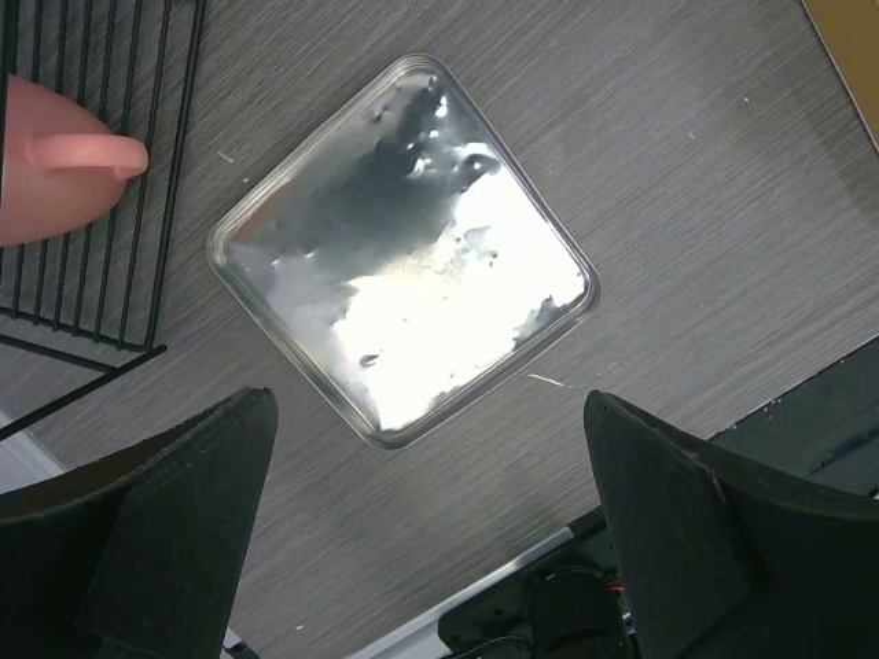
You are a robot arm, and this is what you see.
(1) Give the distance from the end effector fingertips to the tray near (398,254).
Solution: 7.8in
